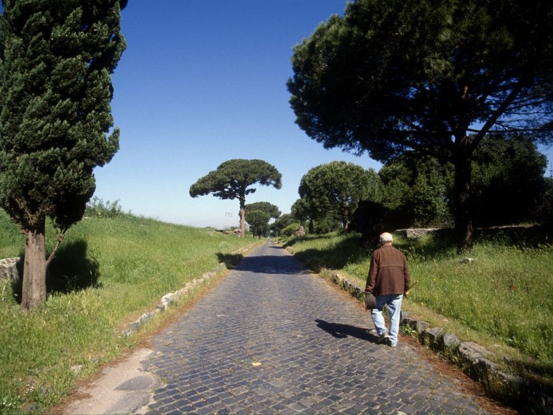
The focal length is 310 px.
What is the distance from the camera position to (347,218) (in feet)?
111

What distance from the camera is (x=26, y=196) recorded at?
5.76 m

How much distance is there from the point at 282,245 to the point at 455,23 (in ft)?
118

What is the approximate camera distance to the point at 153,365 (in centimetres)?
429

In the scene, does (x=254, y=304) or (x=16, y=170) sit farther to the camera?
(x=254, y=304)

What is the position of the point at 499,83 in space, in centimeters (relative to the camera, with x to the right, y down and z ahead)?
(727, -404, 1015)

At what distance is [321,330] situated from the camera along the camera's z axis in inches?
235

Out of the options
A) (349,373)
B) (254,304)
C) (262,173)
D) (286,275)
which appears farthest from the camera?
(262,173)

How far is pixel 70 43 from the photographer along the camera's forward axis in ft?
19.3

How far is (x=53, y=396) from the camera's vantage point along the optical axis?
3248 mm

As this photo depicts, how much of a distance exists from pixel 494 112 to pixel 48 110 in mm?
12922

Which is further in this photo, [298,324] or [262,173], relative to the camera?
[262,173]

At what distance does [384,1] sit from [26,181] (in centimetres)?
1003

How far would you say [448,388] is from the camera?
12.6ft

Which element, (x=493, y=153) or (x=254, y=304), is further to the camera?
(x=493, y=153)

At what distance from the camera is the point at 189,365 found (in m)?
4.28

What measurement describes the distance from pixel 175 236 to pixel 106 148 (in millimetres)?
14762

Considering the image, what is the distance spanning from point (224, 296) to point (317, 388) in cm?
574

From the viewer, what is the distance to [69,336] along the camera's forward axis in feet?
15.3

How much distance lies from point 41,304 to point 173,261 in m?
7.16

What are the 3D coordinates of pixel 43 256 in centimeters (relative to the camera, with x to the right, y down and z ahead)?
(-464, 99, 597)

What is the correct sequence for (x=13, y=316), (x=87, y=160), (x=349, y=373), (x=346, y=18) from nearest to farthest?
1. (x=349, y=373)
2. (x=13, y=316)
3. (x=87, y=160)
4. (x=346, y=18)

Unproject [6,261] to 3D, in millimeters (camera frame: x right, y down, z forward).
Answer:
(-6322, 1264, 7014)
